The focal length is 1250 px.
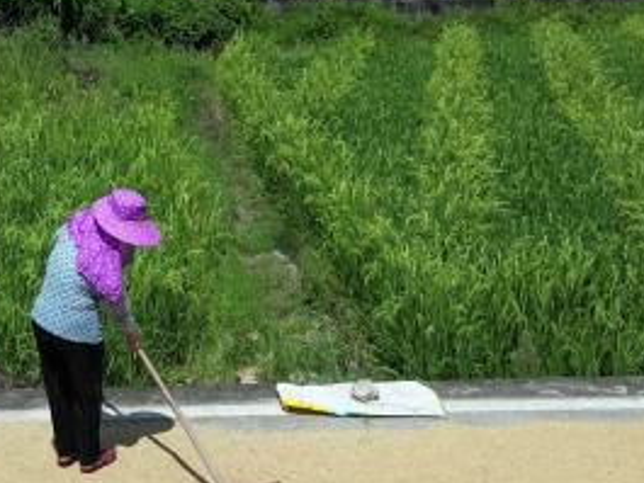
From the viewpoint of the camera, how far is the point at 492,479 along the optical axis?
4.80 metres

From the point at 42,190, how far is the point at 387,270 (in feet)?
9.69

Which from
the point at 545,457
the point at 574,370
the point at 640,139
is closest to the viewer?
the point at 545,457

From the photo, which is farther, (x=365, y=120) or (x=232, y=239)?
(x=365, y=120)

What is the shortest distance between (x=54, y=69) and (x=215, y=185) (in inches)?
212

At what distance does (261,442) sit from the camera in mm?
5111

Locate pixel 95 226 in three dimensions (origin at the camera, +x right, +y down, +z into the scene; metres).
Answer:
(-0.86, -0.06, 4.76)

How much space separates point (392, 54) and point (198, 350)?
9.43 metres

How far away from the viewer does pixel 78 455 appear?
489 cm

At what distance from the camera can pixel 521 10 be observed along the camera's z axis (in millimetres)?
18394

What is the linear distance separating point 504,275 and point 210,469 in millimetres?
2429

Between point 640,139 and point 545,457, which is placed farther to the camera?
point 640,139

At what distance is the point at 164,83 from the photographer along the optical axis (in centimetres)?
1341

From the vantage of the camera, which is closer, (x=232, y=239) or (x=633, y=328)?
(x=633, y=328)

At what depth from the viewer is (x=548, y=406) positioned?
5.42m

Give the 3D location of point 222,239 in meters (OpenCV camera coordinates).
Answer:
(-0.65, -0.01, 8.11)

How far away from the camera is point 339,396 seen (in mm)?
5448

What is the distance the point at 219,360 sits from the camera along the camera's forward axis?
6362 millimetres

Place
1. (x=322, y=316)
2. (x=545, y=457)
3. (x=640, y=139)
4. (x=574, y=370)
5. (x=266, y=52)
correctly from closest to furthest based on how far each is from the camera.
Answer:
1. (x=545, y=457)
2. (x=574, y=370)
3. (x=322, y=316)
4. (x=640, y=139)
5. (x=266, y=52)

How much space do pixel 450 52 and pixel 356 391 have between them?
10173 millimetres

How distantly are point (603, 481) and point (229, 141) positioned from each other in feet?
24.5

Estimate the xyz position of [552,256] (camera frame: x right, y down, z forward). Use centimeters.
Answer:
(127, 8, 695)

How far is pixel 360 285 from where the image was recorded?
722 cm
